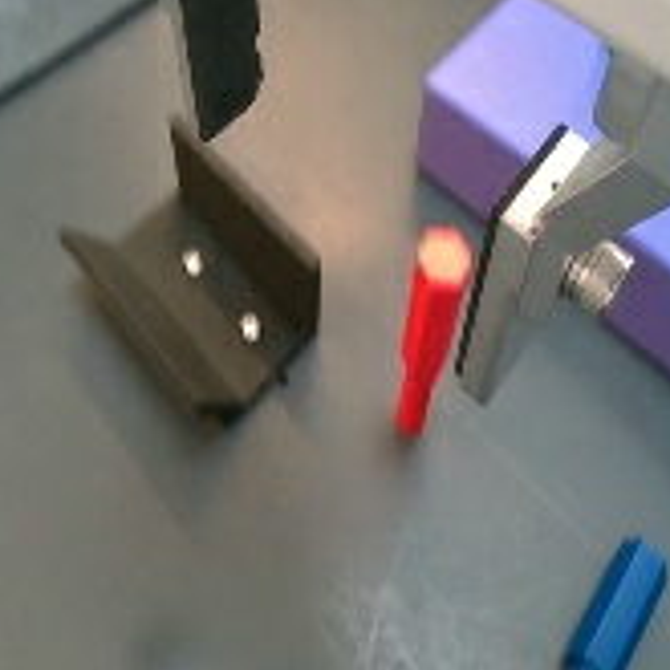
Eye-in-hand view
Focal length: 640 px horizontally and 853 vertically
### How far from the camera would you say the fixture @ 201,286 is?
36.8 cm

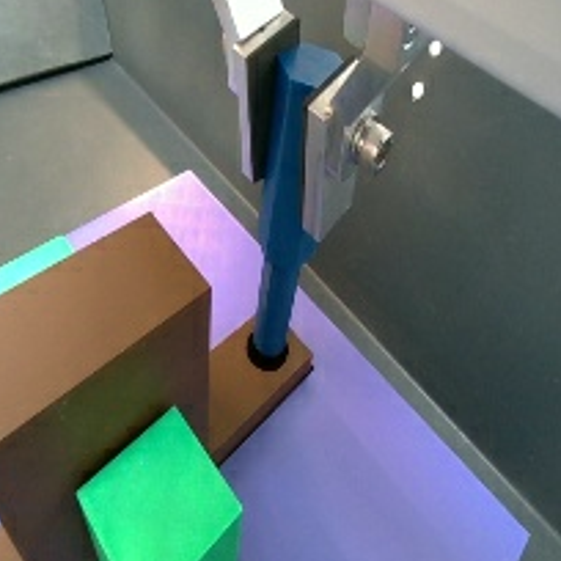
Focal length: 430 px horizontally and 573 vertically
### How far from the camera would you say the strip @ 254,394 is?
18.1 cm

